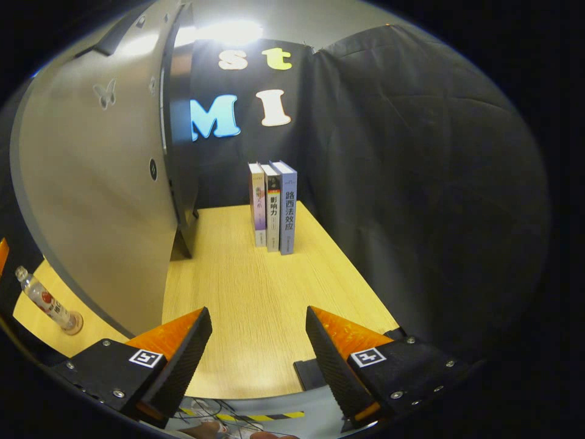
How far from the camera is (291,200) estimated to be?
429 millimetres

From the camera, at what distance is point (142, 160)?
0.665 feet

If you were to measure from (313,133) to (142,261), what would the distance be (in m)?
0.993

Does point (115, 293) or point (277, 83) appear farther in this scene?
point (277, 83)

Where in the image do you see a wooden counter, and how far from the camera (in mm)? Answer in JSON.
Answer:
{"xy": [245, 305], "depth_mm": 362}

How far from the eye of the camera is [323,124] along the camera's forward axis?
2.904 ft

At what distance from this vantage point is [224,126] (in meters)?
0.783

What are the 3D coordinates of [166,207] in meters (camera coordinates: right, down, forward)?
(-0.242, -0.028, 0.319)

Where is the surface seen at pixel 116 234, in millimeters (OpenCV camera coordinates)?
(-170, 16, 131)

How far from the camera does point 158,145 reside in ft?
0.888

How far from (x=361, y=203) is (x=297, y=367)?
75.7 cm

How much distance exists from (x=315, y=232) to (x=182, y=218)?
1.314 feet

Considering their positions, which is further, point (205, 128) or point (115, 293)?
point (205, 128)

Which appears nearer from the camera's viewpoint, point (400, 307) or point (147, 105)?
point (147, 105)

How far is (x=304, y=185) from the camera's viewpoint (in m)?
1.028

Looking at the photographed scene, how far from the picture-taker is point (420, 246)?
0.653m

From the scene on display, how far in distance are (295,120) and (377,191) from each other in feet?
1.941

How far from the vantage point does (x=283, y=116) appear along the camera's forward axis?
89.2 cm
